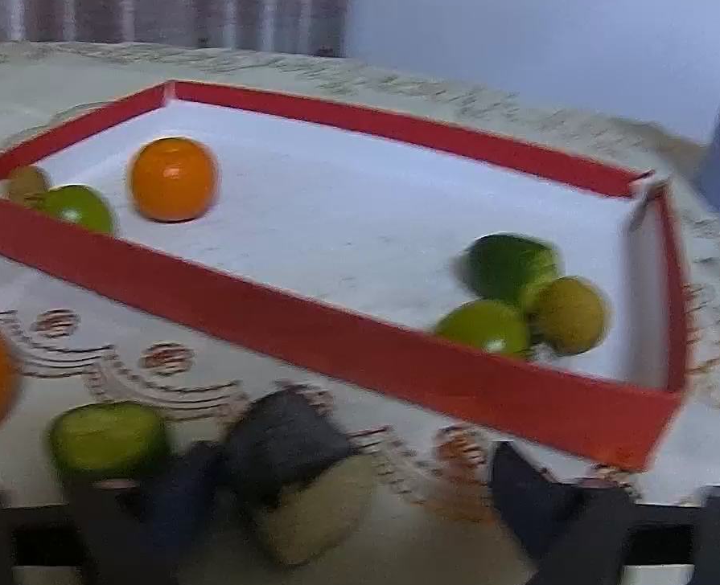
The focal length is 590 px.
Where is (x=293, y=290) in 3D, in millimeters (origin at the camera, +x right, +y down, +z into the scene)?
(-27, -1, 240)

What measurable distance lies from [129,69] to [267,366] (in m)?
0.438

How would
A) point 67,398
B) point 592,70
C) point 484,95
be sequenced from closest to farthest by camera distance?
point 67,398, point 484,95, point 592,70

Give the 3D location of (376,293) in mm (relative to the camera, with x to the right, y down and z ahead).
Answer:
(6, 0, 243)

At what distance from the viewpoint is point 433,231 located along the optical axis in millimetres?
289

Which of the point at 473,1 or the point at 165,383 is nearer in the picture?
the point at 165,383

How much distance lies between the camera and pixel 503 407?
6.98 inches

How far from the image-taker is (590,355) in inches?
8.72

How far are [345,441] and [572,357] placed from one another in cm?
12.6

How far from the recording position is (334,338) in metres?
0.185

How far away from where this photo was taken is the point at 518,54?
40.86 inches

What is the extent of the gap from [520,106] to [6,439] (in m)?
0.506

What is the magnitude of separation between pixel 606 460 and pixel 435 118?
0.345m

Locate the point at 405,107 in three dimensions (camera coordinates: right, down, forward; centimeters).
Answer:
(3.7, -15.1, 47.5)

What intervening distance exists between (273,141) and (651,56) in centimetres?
82.6

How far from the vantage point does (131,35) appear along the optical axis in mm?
918

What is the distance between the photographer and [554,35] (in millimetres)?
979

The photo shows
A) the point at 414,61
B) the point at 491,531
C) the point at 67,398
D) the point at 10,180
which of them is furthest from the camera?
the point at 414,61

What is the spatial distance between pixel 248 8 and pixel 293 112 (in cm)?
92.7

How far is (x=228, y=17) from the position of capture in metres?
1.107

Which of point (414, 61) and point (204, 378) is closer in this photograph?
point (204, 378)

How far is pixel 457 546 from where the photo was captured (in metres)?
0.150

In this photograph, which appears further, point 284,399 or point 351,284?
point 351,284
